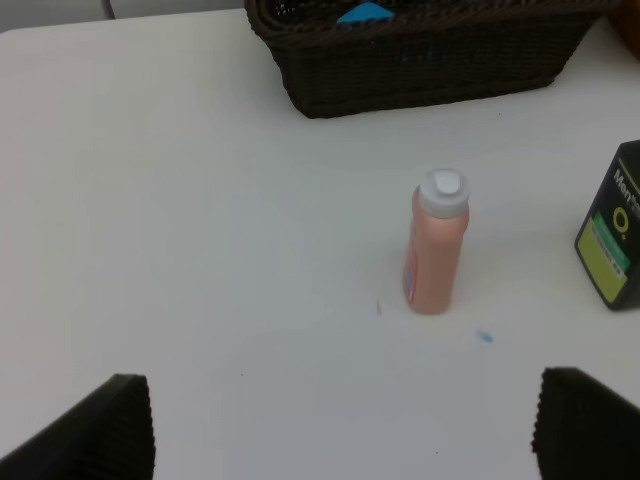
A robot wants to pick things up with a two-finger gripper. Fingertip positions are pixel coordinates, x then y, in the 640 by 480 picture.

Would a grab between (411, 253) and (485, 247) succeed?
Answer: No

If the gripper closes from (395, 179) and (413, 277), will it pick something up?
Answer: No

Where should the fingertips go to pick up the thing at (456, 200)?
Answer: [[391, 215], [486, 228]]

